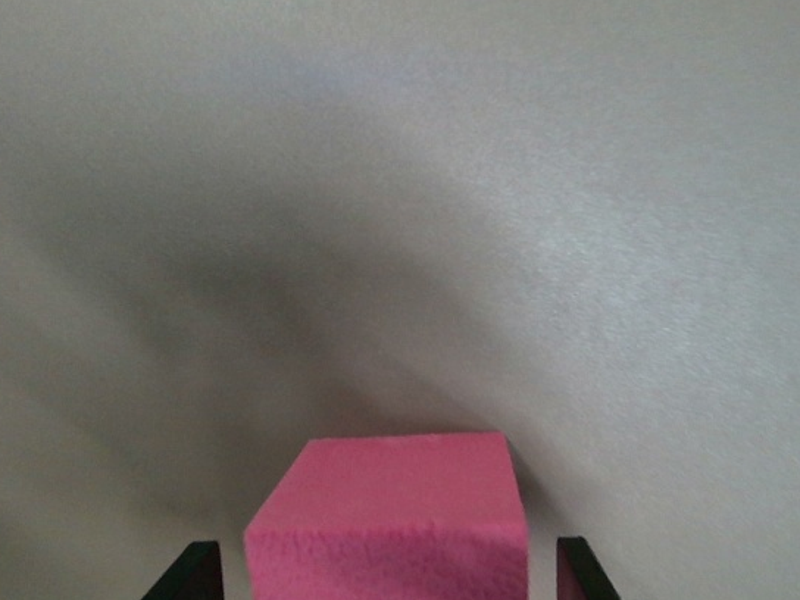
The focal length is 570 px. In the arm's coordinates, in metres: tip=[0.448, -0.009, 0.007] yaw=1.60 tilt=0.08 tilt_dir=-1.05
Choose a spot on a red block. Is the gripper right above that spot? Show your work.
Red block: pixel (391, 578)
Where the gripper would land: (390, 546)
Error right in the image ≈ 0.007 m
Error up in the image ≈ 0.020 m (measured in the arm's xy plane; from this camera angle, the point appears below the landing spot)
Image right, in the arm's axes = (cos(yaw), sin(yaw)) = (cos(1.60), sin(1.60)) = (-0.029, 1.000)
Image up, in the arm's axes = (-sin(yaw), cos(yaw)) = (-1.000, -0.029)
Move = error right * image right + error up * image up = 0.007 * (-0.029, 1.000) + 0.020 * (-1.000, -0.029) = (-0.020, 0.006) m
Goal = tip + move = (0.448, -0.009) + (-0.020, 0.006) = (0.428, -0.003) m
Distance to move = sqrt((-0.020)^2 + 0.006^2) = 0.021 m
Lined up (within 0.02 m)? 0.021 >= 0.02, so no
